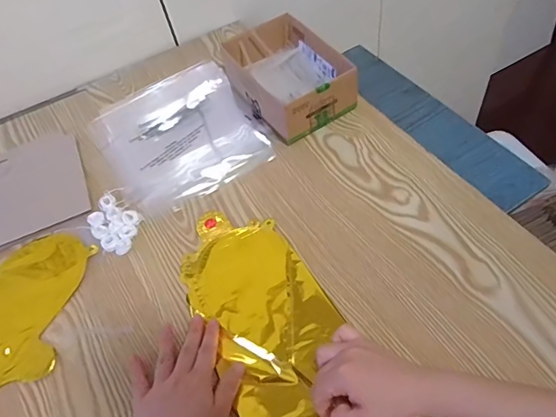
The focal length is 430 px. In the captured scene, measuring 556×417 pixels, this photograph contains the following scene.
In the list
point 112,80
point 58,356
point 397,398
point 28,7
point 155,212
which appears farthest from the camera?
point 112,80

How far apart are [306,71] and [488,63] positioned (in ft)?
3.30

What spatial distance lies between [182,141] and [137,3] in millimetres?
273

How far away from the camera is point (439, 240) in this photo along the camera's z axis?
50.0 cm

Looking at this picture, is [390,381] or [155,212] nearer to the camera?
[390,381]

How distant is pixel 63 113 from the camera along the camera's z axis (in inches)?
28.82

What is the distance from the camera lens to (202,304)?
48.6 cm

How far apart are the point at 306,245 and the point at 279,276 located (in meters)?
0.05

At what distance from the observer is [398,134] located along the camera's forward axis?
1.993 ft

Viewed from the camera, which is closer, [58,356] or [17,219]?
[58,356]

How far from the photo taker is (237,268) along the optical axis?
1.664 feet

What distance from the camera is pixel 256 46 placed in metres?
0.69

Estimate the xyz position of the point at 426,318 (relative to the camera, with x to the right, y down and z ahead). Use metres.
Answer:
(0.157, 0.116, 0.445)

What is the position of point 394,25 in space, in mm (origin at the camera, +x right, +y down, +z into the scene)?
(379, -590, 1415)

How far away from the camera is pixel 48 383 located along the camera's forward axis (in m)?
0.46

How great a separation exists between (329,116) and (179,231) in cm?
26.4

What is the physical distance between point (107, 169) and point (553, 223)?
75.8 cm

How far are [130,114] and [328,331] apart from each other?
47.1 cm

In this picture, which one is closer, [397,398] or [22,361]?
[397,398]

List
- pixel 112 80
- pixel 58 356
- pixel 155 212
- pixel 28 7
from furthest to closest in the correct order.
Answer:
pixel 112 80
pixel 28 7
pixel 155 212
pixel 58 356

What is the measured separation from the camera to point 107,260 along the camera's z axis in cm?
53.9

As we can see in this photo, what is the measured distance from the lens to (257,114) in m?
0.67

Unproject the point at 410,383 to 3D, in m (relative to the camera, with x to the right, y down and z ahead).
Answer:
(0.116, 0.153, 0.366)
